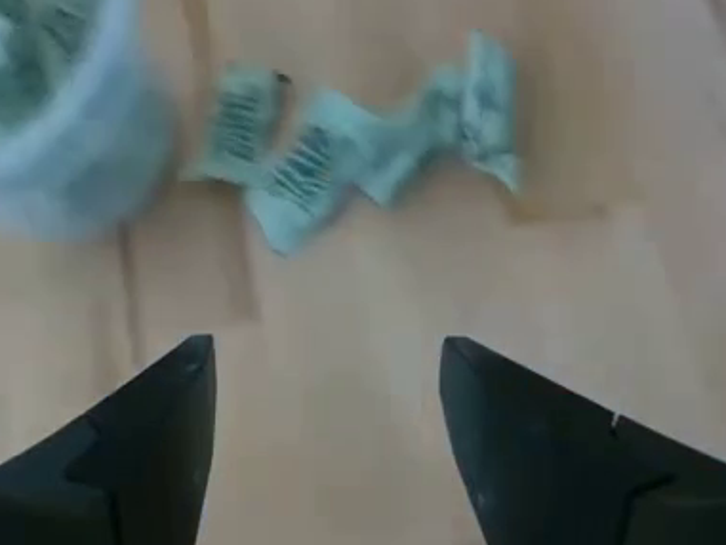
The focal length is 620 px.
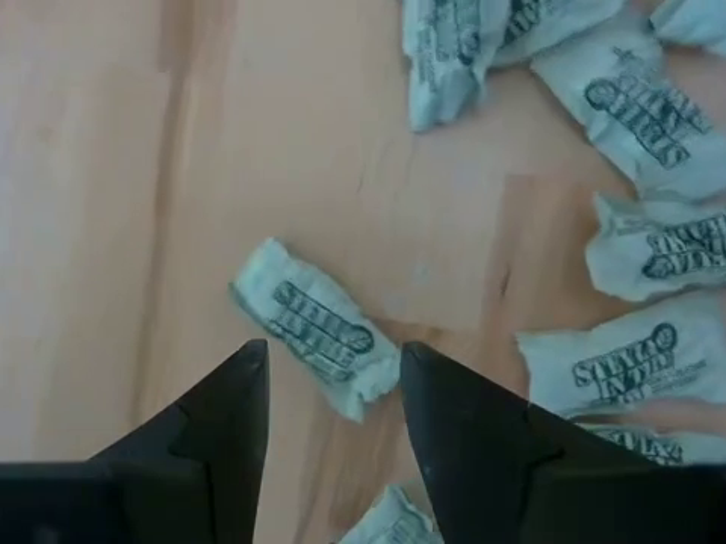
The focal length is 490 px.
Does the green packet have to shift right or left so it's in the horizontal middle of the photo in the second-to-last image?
right
